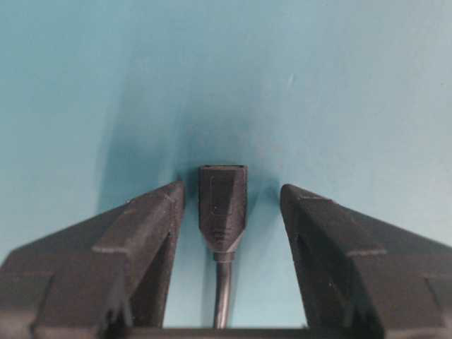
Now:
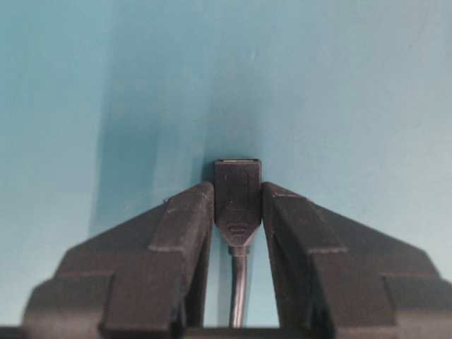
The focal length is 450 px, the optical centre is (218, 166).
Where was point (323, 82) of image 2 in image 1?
[359, 117]
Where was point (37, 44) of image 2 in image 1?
[88, 56]
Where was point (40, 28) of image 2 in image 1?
[93, 41]
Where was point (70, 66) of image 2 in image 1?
[118, 80]
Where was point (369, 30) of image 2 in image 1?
[406, 72]
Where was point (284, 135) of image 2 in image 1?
[317, 165]
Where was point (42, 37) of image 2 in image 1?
[94, 49]
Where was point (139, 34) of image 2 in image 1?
[188, 56]
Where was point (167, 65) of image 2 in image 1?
[212, 88]
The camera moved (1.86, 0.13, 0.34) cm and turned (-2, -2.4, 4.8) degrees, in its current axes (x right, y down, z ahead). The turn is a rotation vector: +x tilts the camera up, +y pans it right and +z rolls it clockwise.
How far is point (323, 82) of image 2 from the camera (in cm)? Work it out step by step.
In image 1: (359, 117)
Lens distortion: small
Corrected for the turn = (359, 117) rotated by (2, 2.4, -4.8) degrees = (375, 88)
Shift in x = 375 - 323 = 52 px
Pixels from centre = 375 - 218 = 157 px
Depth = (focal length * move right - pixels from centre * move ahead) / shift = (450 * 1.86 - 157 * 0.34) / 52 = (837 - 53.38) / 52 = 783.62 / 52 = 15.1 cm
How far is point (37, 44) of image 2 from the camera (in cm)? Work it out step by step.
In image 1: (88, 56)
Lens distortion: small
Corrected for the turn = (88, 56) rotated by (2, 2.4, -4.8) degrees = (98, 51)
Shift in x = 98 - 37 = 61 px
Pixels from centre = 98 - 218 = -120 px
Depth = (focal length * move right - pixels from centre * move ahead) / shift = (450 * 1.86 - (-120) * 0.34) / 61 = (837 - (-40.8)) / 61 = 877.8 / 61 = 14.4 cm
